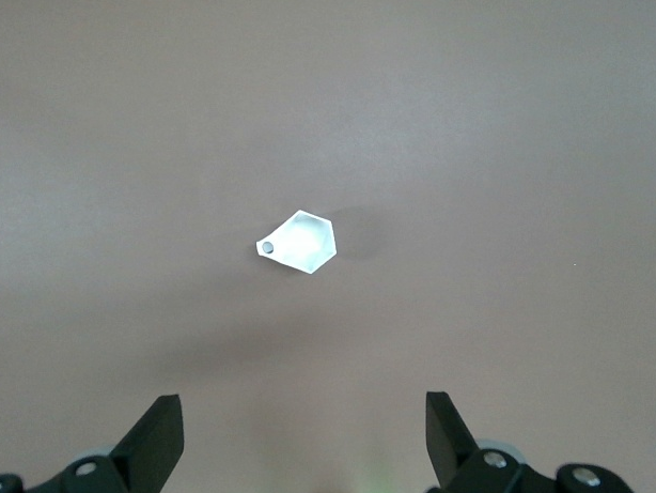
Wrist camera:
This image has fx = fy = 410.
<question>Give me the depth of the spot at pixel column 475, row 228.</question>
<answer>65.6 cm</answer>
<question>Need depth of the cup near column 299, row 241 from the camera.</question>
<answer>65.7 cm</answer>
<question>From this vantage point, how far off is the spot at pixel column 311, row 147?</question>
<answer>64.5 cm</answer>
